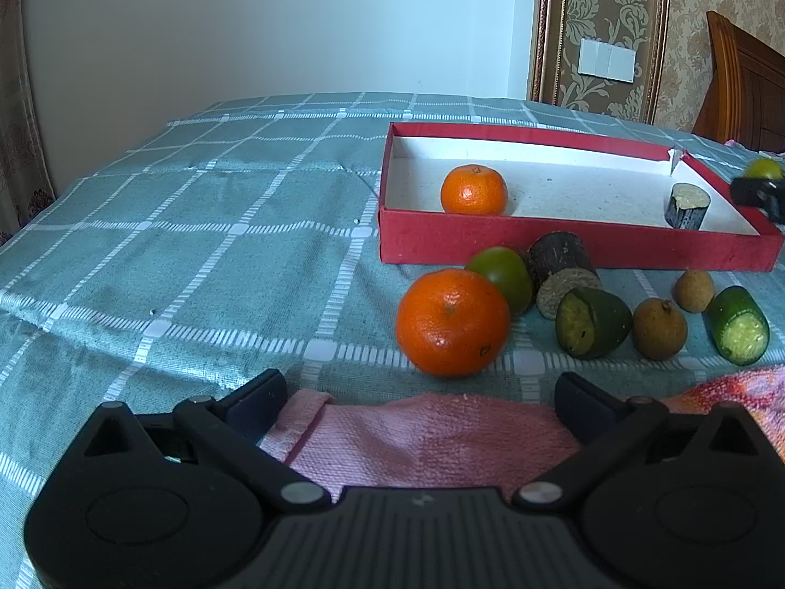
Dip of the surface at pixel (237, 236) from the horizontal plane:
0°
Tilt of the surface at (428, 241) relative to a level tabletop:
86°
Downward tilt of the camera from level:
39°
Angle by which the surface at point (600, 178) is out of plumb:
87°
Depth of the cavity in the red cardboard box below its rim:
32 mm
